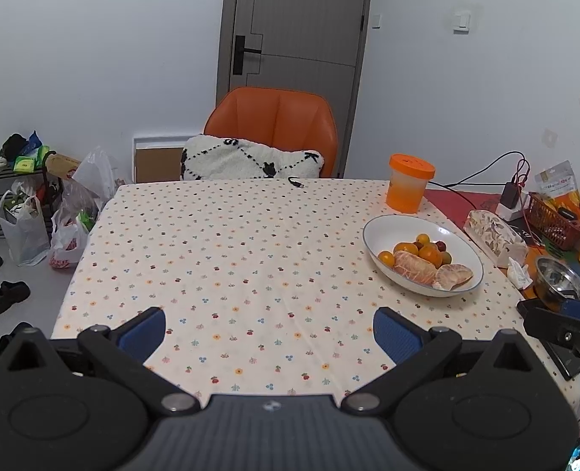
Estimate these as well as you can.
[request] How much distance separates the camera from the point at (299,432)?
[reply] Approximately 51 millimeters.
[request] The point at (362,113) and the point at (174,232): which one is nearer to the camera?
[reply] The point at (174,232).
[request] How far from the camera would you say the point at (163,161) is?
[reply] Approximately 1662 millimeters.
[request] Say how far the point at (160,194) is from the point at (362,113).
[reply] Approximately 1629 millimeters.
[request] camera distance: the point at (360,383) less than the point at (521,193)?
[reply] Yes.
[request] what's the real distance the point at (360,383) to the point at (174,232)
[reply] Approximately 357 millimeters.
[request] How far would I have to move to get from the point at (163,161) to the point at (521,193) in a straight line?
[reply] Approximately 1695 millimeters.
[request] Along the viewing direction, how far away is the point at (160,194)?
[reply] Approximately 587 millimeters.
